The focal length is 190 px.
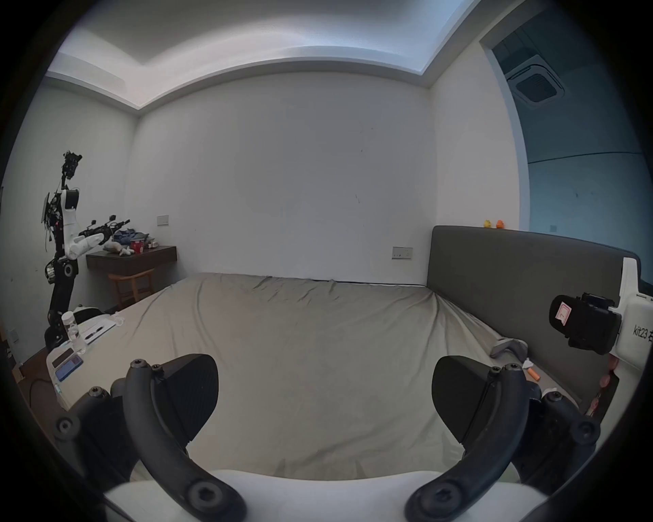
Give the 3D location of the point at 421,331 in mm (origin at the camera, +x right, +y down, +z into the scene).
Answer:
(429, 317, 772)

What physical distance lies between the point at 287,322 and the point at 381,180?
1.208m

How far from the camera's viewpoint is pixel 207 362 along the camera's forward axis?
0.242ft

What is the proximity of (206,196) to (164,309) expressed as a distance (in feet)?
3.328

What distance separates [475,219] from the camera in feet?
3.091

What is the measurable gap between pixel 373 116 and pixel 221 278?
1.793 metres

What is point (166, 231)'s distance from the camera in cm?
141.6

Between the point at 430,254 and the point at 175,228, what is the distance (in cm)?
224.8

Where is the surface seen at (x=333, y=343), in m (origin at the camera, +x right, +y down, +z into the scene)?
(0.024, 0.315, 0.705)

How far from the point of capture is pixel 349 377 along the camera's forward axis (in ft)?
1.726

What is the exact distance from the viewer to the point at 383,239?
145.8cm

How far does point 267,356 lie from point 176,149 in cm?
197.5

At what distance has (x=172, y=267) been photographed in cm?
148.2

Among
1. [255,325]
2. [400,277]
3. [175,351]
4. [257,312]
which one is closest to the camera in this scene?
[175,351]

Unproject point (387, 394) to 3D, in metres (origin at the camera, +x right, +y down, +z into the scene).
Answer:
(0.171, 0.376, 0.448)

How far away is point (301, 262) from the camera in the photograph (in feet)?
4.899

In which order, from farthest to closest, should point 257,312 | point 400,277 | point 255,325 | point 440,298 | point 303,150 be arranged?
point 400,277, point 303,150, point 440,298, point 257,312, point 255,325

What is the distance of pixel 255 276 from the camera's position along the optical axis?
1485 millimetres

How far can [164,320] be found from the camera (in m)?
0.670

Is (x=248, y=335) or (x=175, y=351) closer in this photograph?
(x=175, y=351)

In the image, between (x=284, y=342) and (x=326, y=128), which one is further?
(x=326, y=128)

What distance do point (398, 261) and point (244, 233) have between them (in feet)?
4.111

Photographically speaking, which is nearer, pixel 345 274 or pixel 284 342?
pixel 284 342
